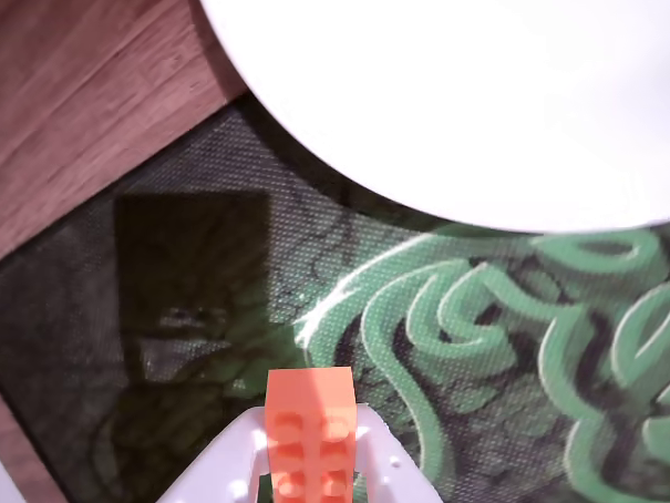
I'd like the distance from the camera to the surface at x=70, y=225. (Unit: m)
=> 0.148
Identify whichever of the surface at x=506, y=317 and the surface at x=80, y=236 lies farther from the camera.
=> surface at x=80, y=236
At what distance from the camera does the surface at x=251, y=150 appear in m?
=> 0.134
distance camera the surface at x=215, y=265
(Unit: m)
=> 0.139
Estimate the distance between the camera and the surface at x=54, y=320. (Unit: m)
=> 0.153
Is the surface at x=182, y=452 less than 0.3 m from the camera?
=> Yes.
